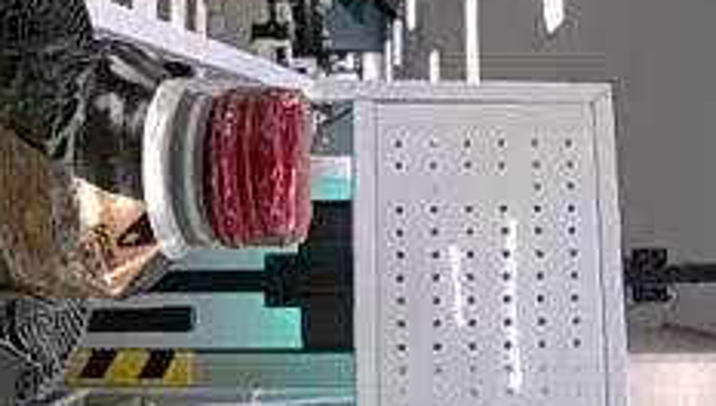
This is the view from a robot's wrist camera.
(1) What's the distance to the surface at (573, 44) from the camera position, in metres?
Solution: Roughly 3.868 m.
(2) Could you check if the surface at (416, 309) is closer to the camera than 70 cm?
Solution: Yes
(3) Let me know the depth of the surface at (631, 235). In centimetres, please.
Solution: I'd say 312.7 cm.
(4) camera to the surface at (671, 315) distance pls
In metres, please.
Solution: It's about 2.817 m away.
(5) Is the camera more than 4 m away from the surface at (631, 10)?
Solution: No
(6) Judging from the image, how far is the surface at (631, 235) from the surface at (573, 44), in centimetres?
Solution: Somewhere around 129.5 cm.
